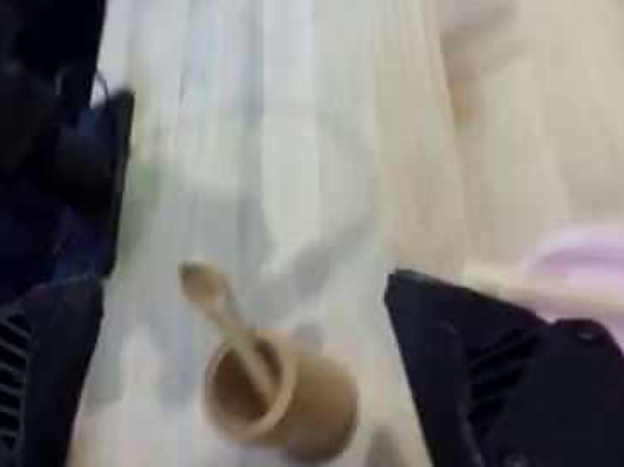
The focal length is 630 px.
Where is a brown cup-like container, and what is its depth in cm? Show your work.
Pixel: (304, 424)
Edge pixels: (207, 371), (356, 420)
Apparent span = √((356 - 207)² + (420 - 371)²) = 157 px
Actual span ≈ 8.2 cm
Distance from the camera = focal length × actual span / apparent span = 630 × 8.2 / 157 = 32.9 cm
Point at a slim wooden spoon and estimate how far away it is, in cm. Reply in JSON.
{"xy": [204, 285], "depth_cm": 30.8}
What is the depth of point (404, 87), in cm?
39.3
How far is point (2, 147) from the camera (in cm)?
45.4
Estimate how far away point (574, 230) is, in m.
0.296
